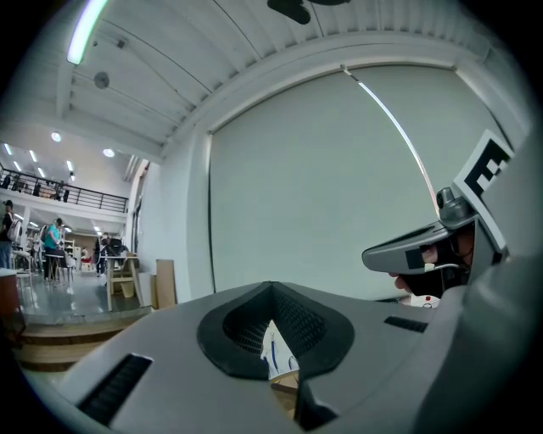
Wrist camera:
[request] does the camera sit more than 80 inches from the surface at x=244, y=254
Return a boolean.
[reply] false
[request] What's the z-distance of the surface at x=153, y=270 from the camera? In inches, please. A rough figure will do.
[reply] About 60 inches.
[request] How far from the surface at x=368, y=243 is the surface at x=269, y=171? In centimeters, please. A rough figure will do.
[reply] 84 centimeters or so.
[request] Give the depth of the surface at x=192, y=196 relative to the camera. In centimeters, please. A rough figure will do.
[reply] Depth: 118 centimeters.
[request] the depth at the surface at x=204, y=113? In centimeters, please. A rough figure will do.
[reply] I'd estimate 128 centimeters.
